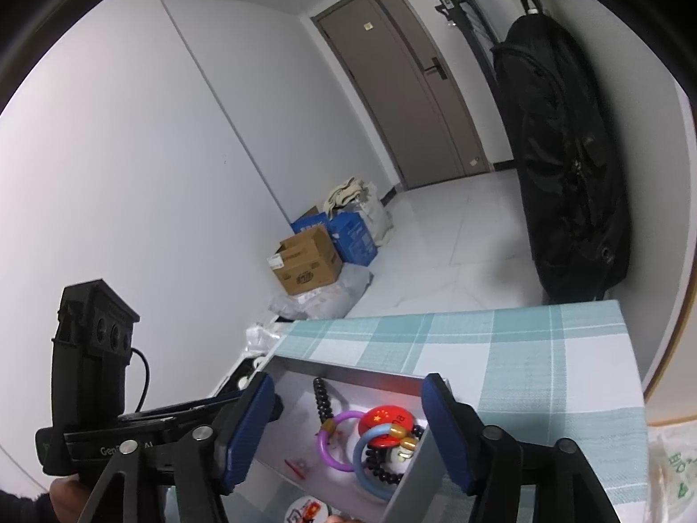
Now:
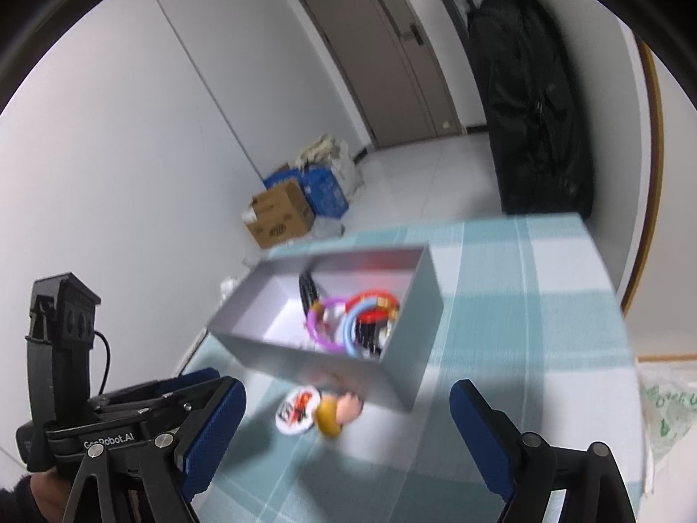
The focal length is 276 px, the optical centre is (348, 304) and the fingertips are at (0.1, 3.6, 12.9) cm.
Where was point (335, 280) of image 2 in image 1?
[349, 388]
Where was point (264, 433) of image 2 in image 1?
out of view
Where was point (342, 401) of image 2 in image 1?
[347, 521]
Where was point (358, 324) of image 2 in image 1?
[369, 448]
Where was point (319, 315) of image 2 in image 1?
[331, 433]
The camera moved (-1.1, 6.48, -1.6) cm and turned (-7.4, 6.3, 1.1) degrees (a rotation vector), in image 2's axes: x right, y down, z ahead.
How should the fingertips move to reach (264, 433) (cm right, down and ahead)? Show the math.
Match in image 1: out of view, so can't triangulate
Depth ≈ 19.7 cm
Right of the camera ≈ -6.8 cm
Down from the camera ≈ 10.3 cm
From the fingertips = (right, down, depth) - fingertips = (-6.8, 10.3, 19.7) - (0.1, 3.6, 12.9) = (-6.9, 6.7, 6.8) cm
Between the fingers? no
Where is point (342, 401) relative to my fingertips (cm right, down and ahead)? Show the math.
Match in image 1: (347, 521)
Lens distortion: too large to triangulate
Depth ≈ 17.2 cm
Right of the camera ≈ -0.4 cm
Down from the camera ≈ 6.3 cm
From the fingertips = (right, down, depth) - fingertips = (-0.4, 6.3, 17.2) - (0.1, 3.6, 12.9) = (-0.5, 2.7, 4.3) cm
Between the fingers? no
